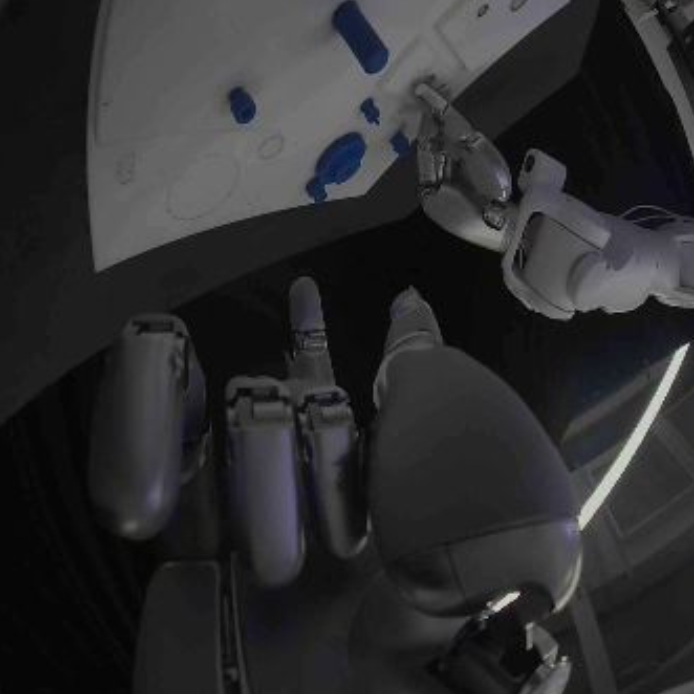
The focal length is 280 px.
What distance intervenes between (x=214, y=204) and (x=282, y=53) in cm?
13.2

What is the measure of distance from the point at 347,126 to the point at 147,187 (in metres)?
0.187

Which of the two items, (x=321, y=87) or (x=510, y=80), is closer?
(x=321, y=87)

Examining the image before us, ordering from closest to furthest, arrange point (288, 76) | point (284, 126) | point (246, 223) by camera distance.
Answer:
point (288, 76)
point (284, 126)
point (246, 223)

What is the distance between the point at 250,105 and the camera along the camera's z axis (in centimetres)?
13.0

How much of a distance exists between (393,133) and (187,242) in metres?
0.261

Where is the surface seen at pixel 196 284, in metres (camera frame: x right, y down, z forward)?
(-0.195, -0.064, 0.332)

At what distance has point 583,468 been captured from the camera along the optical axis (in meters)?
1.631

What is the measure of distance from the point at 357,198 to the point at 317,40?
33.4 centimetres

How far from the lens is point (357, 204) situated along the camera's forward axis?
0.484 m

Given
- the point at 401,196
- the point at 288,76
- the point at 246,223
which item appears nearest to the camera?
the point at 288,76

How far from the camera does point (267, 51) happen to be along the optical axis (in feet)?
0.386

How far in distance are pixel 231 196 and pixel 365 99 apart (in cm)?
14.3

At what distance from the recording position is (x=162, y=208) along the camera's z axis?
18.2cm

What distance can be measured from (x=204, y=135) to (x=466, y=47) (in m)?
0.250

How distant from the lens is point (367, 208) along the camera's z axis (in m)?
0.539

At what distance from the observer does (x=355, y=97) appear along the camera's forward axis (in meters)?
0.215

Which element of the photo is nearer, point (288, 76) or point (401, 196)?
point (288, 76)

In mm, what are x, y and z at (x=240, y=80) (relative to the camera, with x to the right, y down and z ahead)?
(-62, -118, 125)

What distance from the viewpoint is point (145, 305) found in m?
0.277

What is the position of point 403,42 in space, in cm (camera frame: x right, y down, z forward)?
(4.1, -20.2, 17.8)

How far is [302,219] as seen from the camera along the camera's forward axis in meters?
0.396
